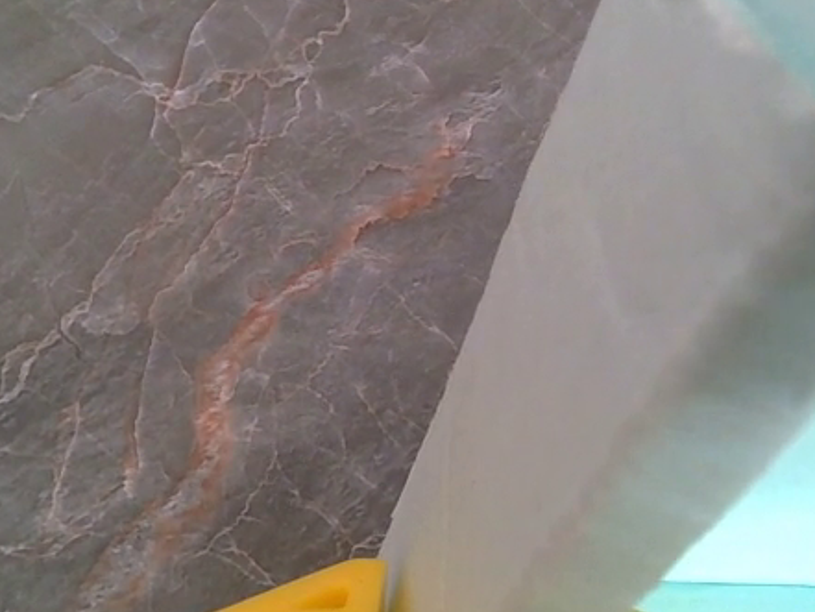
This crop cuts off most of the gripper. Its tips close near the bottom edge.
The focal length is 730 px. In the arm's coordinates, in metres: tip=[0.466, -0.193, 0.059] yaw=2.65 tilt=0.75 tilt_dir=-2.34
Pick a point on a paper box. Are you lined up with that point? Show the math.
Paper box: at (666, 342)
Going straight down, the gripper lands at: (371, 572)
Offset right in the image ~ 0.000 m
Offset up in the image ~ 0.019 m
Image right, in the arm's axes = (cos(yaw), sin(yaw)) = (cos(2.65), sin(2.65)) = (-0.882, 0.472)
Image up, in the arm's axes = (-sin(yaw), cos(yaw)) = (-0.472, -0.882)
Move = offset right * image right + offset up * image up = 0.000 * (-0.882, 0.472) + 0.019 * (-0.472, -0.882) = (-0.009, -0.017) m
New position = tip + move = (0.466, -0.193) + (-0.009, -0.017) = (0.457, -0.210) m
Length of the move = sqrt((-0.009)**2 + (-0.017)**2) = 0.019 m
Lined up (within 0.02 m)? 0.019 < 0.02, so yes
